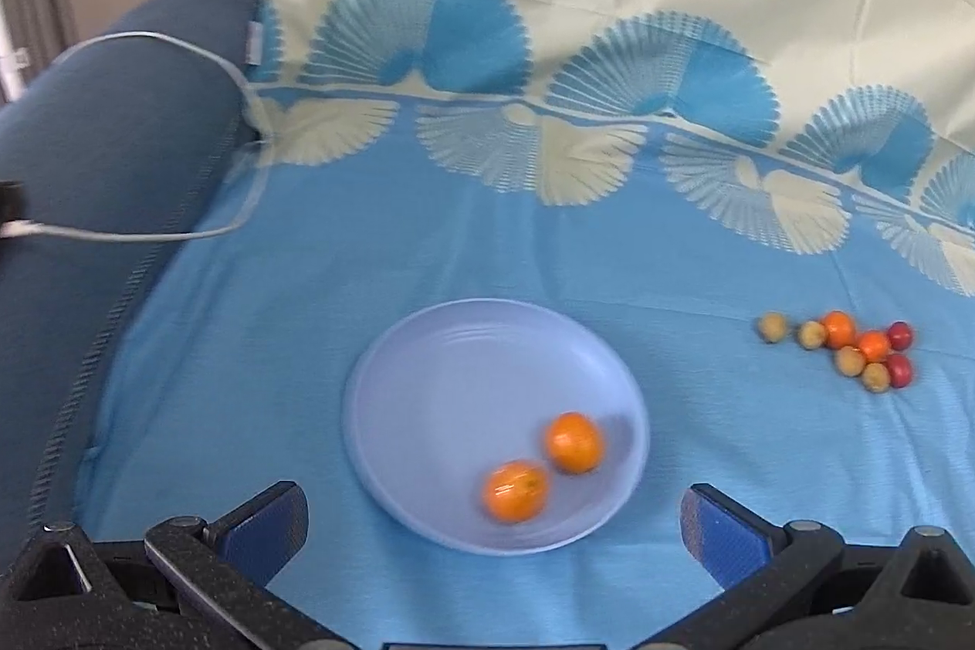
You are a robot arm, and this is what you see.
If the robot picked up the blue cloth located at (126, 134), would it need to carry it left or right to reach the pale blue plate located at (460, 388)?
right
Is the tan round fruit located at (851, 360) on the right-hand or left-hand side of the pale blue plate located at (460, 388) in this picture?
right
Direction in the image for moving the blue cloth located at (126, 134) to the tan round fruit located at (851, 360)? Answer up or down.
down
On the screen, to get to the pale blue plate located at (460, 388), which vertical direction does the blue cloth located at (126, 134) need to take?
down
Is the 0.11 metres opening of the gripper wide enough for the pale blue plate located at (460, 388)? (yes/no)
no
